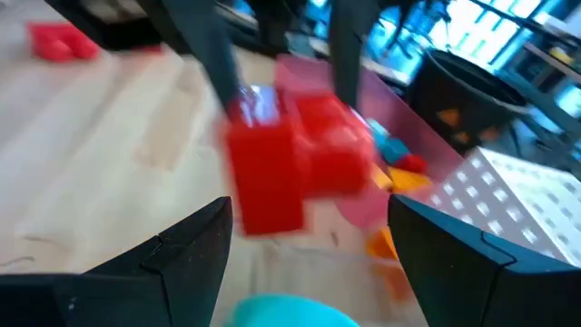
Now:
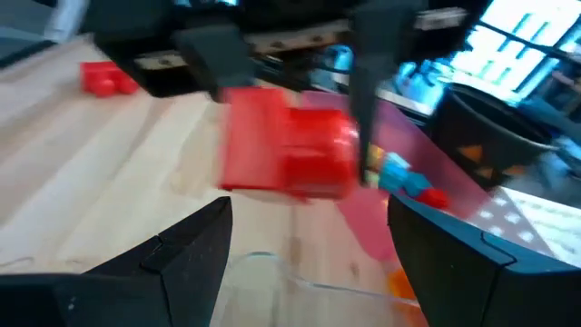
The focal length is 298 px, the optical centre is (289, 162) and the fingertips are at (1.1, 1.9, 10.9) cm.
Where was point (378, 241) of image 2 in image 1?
[358, 209]
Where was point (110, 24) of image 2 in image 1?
out of view
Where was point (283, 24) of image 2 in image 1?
out of view
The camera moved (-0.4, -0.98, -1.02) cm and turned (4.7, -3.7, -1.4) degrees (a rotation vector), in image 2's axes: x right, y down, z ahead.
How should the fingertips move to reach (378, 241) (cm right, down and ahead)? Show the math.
Match in image 1: (358, 209)
Lens distortion: small
Corrected for the turn = (358, 209) rotated by (-4.7, 3.7, 1.4) degrees = (378, 237)
Shift in y = 237 - 241 = -4 px, too small to triangulate
Depth by eye: about 32.7 cm
Right of the camera = (x - centre x) * depth / focal length = (378 - 289) * 32.7 / 298 = 9.8 cm
Down from the camera = (y - centre y) * depth / focal length = (241 - 162) * 32.7 / 298 = 8.7 cm
Offset = (right, down, depth) - fingertips = (9.8, 8.7, 32.7) - (1.1, 1.9, 10.9) = (8.7, 6.8, 21.8) cm
If I closed now, would that point be between the fingertips? no
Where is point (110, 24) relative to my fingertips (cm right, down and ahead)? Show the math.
Match in image 1: out of view, so can't triangulate
Depth by eye: about 13.0 cm
Right of the camera = (x - centre x) * depth / focal length = (110 - 289) * 13.0 / 298 = -7.8 cm
Down from the camera = (y - centre y) * depth / focal length = (24 - 162) * 13.0 / 298 = -6.0 cm
Offset = (right, down, depth) - fingertips = (-7.8, -6.0, 13.0) - (1.1, 1.9, 10.9) = (-8.9, -7.9, 2.1) cm
If I closed now, would that point be between the fingertips? no
